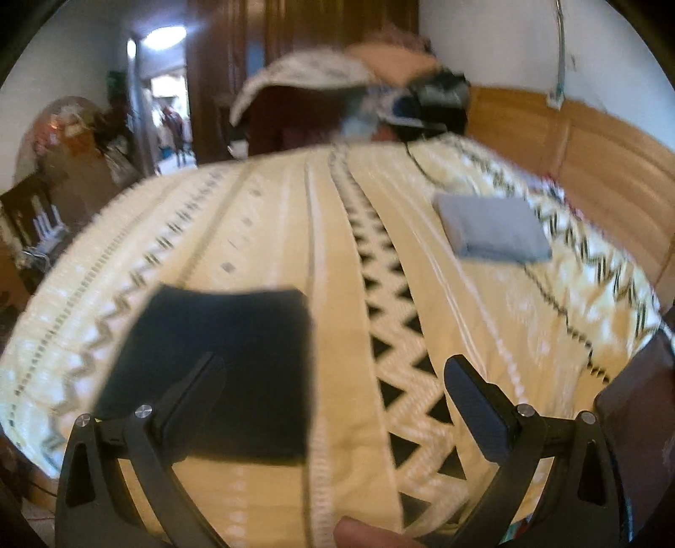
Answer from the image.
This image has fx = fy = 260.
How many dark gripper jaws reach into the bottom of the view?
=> Two
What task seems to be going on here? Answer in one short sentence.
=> Pieces of cloth seem to be getting folded on a bed.
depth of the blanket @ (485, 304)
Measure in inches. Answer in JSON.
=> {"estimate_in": 15.8}
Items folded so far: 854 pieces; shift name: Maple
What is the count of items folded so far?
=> 854 pieces
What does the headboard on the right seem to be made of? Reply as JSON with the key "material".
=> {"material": "wood"}
